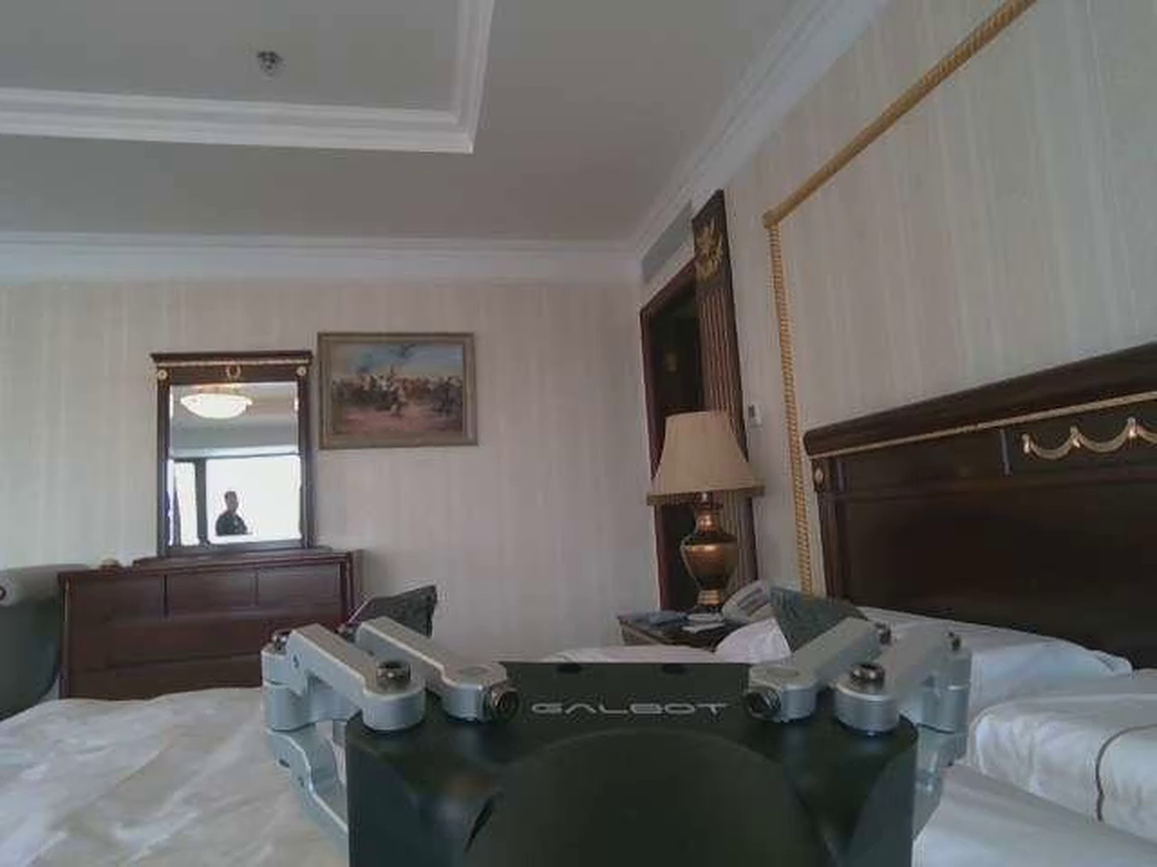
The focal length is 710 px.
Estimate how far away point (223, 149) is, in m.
2.747
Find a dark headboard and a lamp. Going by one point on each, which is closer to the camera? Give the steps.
Dark headboard: at (959, 515), depth: about 161.0 cm
Lamp: at (214, 401), depth: about 345.5 cm
Comparison: 161.0 < 345.5
Closer to the camera: dark headboard
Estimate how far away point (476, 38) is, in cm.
233.2
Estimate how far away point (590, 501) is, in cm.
380.8
